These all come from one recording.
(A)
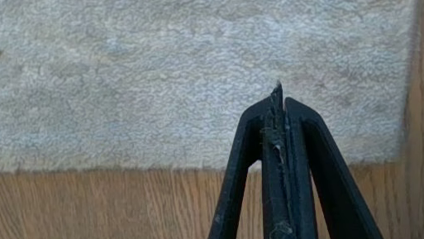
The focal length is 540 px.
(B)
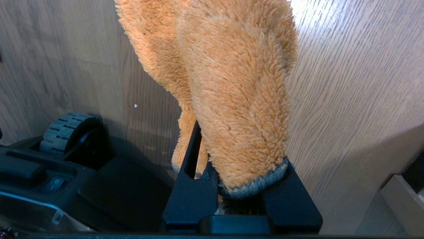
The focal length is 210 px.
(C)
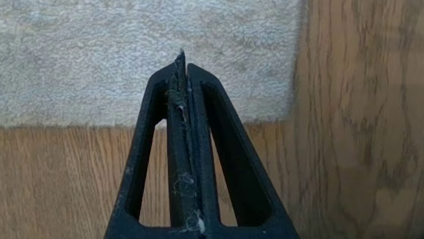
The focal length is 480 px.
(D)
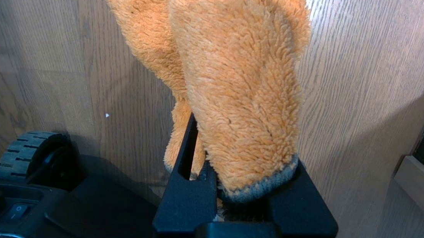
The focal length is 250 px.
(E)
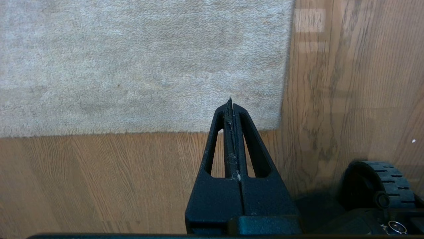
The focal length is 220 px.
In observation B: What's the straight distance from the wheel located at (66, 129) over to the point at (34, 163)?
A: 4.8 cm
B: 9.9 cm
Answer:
B
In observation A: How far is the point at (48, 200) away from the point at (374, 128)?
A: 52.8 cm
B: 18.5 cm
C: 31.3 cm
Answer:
C
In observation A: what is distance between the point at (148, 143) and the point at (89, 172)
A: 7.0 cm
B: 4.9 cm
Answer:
A
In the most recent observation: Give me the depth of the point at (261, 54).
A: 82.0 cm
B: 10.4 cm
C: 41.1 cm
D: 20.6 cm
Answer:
C
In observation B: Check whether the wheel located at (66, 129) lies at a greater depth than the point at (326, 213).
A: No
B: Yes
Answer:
A
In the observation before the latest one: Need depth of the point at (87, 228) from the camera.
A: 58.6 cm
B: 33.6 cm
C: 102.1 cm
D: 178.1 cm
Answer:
B
